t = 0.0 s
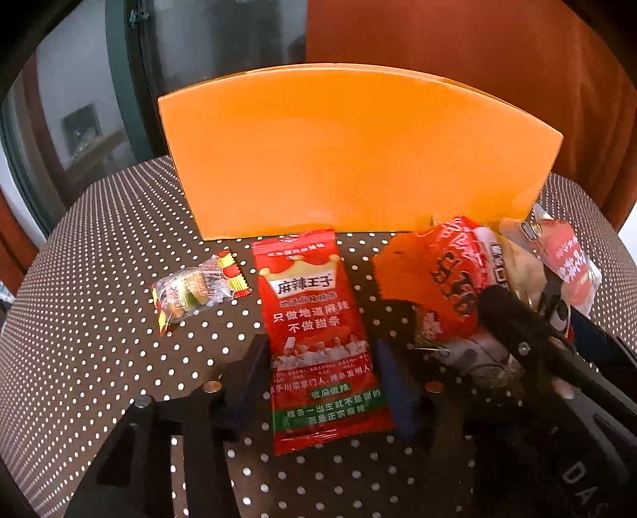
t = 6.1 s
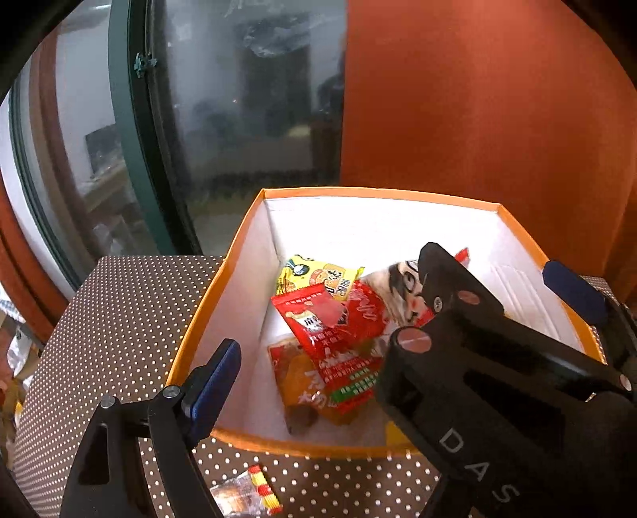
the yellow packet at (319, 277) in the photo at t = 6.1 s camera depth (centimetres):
28.5
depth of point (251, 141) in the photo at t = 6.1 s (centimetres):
44.4
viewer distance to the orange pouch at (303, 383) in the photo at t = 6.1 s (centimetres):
19.4
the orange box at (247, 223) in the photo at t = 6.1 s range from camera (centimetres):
22.8
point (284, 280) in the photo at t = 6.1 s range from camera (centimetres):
28.8
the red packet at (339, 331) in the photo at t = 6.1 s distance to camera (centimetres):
20.6
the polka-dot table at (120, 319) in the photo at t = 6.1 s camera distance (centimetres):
28.1
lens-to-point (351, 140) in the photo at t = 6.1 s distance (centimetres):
24.2
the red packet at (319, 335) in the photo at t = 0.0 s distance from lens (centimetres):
12.1
